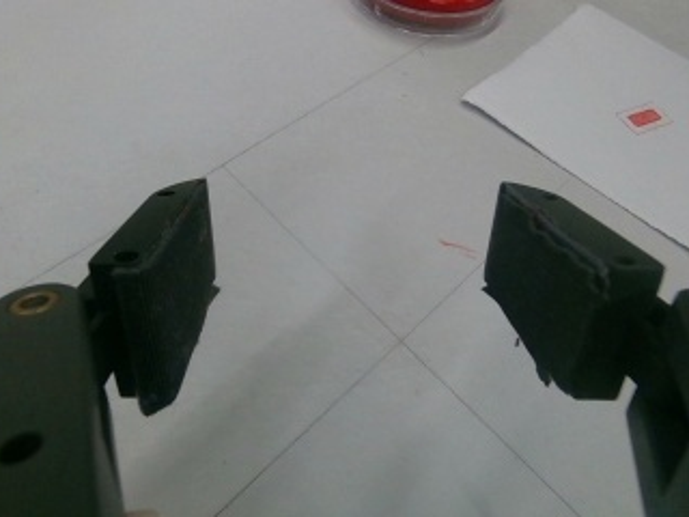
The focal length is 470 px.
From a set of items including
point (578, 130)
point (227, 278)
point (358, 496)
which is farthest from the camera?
point (578, 130)

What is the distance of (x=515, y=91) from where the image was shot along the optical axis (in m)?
0.209

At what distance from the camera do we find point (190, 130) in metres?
0.180

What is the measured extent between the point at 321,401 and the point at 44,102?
0.526ft

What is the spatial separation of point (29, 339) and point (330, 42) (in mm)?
191

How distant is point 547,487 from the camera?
0.129 metres

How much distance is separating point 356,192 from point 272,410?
0.083m

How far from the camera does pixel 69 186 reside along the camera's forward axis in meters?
0.161

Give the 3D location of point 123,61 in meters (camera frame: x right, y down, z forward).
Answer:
(-0.095, -0.085, 0.196)

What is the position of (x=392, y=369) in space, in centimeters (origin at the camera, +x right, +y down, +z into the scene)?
(1.4, 3.3, 14.1)

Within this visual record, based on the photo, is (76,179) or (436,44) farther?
(436,44)

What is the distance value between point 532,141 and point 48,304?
18.3cm

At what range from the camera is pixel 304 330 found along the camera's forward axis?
144mm

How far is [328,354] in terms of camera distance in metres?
0.141

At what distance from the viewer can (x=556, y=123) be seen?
201 mm

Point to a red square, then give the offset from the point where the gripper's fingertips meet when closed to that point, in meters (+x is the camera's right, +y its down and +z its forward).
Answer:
(644, 117), offset (0.132, -0.057, 0.102)

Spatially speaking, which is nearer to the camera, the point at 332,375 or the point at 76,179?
the point at 332,375

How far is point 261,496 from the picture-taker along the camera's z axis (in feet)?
0.393
